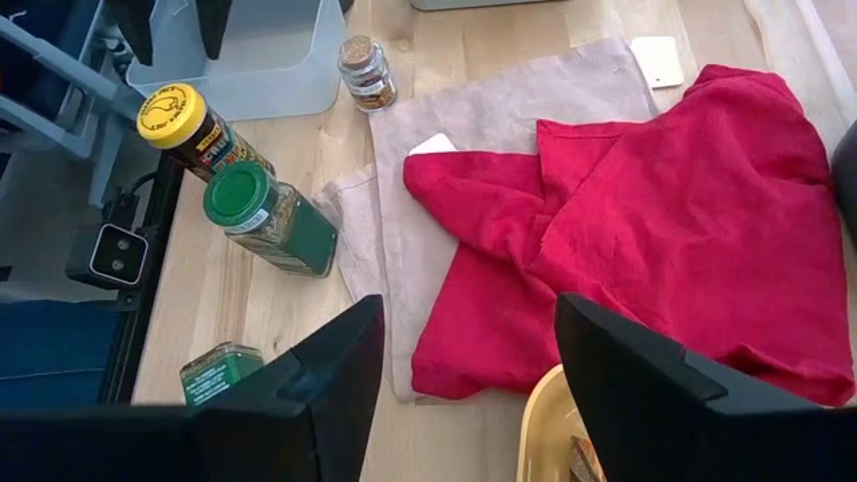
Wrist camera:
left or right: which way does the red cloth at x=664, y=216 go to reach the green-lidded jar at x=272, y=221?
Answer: left
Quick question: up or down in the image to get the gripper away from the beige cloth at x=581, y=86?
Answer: down
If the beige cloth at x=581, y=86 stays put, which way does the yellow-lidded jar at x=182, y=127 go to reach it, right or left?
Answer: right
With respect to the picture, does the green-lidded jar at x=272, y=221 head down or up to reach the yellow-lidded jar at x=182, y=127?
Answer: up
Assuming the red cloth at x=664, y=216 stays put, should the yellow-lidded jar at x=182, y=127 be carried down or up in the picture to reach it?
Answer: down
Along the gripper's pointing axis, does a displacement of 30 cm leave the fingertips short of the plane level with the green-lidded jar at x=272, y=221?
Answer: Nope
